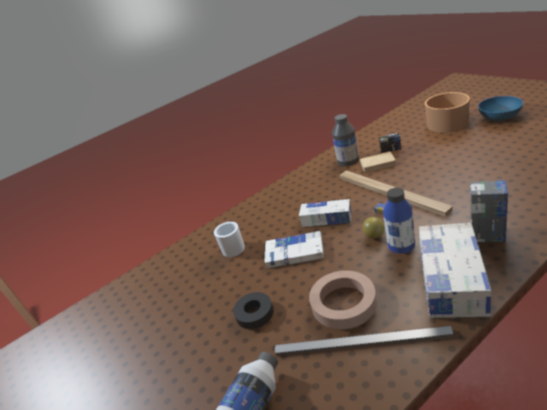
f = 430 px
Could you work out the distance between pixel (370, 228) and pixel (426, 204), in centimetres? ~15 cm
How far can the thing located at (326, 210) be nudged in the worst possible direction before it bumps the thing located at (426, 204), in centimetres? ~9 cm
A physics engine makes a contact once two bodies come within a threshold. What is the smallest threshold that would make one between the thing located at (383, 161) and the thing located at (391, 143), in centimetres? ~3 cm
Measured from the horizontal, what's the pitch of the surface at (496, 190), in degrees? ~2°
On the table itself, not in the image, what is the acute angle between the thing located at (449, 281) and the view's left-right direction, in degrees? ~79°
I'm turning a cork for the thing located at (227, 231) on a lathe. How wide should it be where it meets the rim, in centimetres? ~4 cm
